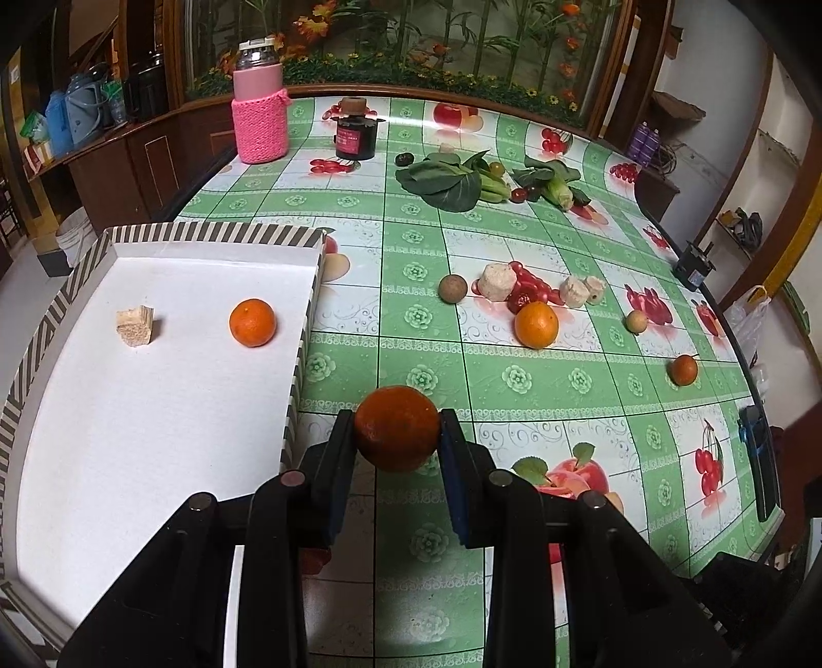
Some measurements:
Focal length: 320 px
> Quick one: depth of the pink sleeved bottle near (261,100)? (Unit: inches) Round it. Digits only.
12
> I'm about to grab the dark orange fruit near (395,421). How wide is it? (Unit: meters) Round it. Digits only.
0.03
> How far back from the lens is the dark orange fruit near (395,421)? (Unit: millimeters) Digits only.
106
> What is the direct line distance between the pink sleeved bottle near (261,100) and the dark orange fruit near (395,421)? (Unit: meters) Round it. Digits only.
0.41
